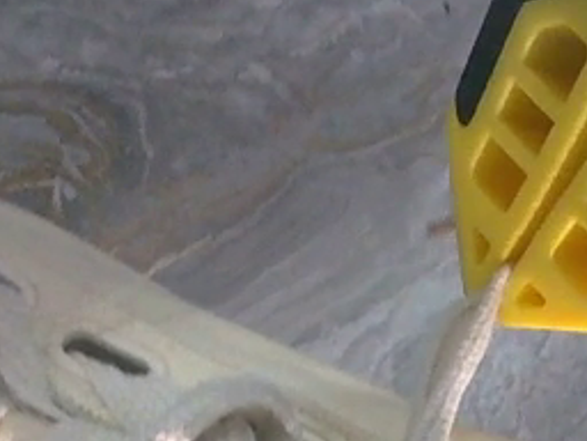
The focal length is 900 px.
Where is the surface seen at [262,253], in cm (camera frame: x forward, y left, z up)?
(25.7, 0.9, -1.0)

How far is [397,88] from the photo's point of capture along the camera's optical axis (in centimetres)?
30.6

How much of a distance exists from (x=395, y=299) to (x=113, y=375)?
0.409 feet

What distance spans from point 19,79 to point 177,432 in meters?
0.156

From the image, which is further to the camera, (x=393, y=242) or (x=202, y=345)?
(x=393, y=242)

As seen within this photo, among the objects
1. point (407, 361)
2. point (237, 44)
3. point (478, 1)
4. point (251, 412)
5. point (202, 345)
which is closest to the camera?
point (251, 412)

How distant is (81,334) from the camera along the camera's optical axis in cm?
16.4

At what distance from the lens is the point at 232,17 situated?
0.297 meters

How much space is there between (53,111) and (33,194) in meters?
0.028

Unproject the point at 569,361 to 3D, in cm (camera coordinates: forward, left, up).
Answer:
(27.4, -8.3, -4.3)

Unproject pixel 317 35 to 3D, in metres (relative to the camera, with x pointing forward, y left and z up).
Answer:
(0.305, -0.007, 0.060)

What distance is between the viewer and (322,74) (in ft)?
0.977

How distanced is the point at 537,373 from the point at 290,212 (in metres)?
0.087

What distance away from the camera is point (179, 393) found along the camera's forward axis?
0.155 metres

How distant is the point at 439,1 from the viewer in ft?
1.090

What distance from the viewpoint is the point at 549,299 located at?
0.511 feet

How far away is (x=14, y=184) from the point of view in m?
0.242

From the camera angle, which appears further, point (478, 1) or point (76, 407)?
point (478, 1)

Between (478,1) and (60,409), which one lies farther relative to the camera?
(478,1)

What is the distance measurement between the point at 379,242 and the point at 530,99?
121mm

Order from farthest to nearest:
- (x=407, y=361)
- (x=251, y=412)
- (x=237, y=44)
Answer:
(x=237, y=44), (x=407, y=361), (x=251, y=412)

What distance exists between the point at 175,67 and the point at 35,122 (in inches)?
1.91

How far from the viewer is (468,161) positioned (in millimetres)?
164
